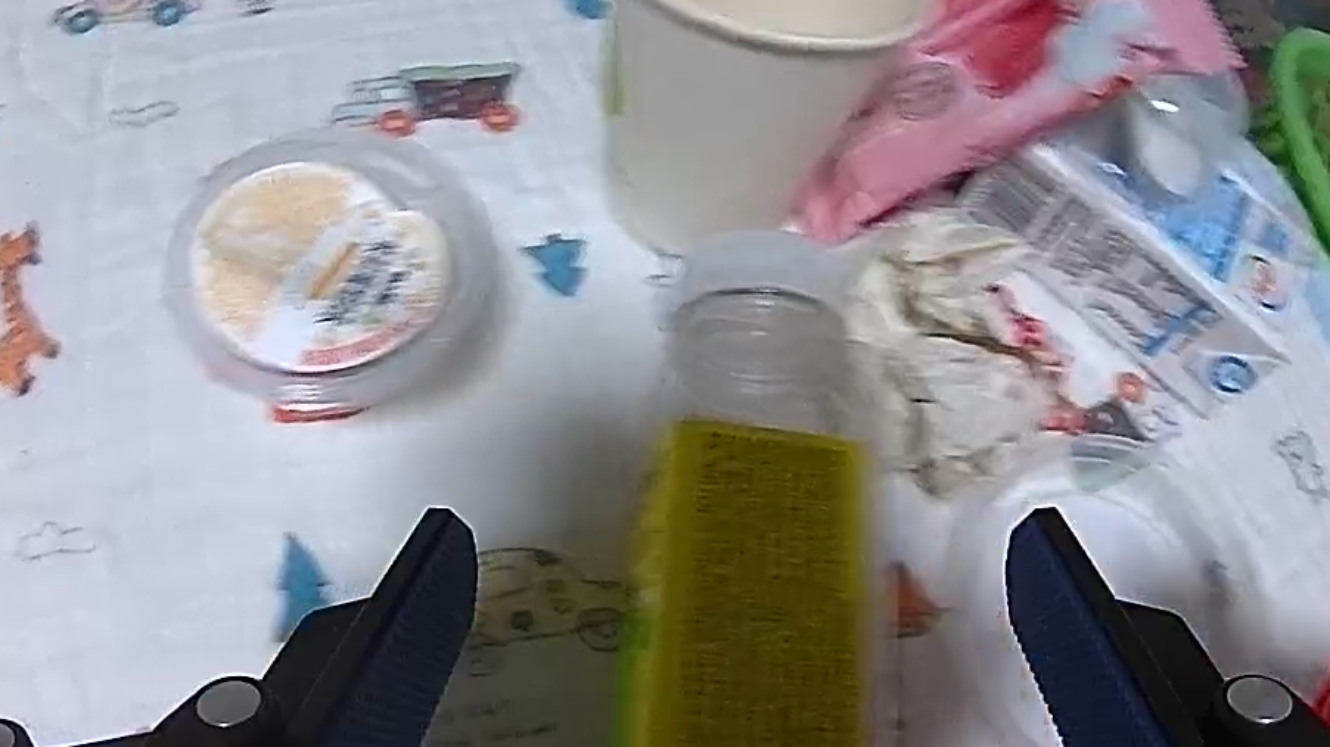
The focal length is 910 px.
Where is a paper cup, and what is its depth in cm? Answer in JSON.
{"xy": [724, 81], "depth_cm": 18.4}
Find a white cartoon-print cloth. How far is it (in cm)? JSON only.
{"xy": [86, 507], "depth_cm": 16.2}
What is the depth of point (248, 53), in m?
0.241
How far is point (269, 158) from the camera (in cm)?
18.8
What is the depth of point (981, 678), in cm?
19.6
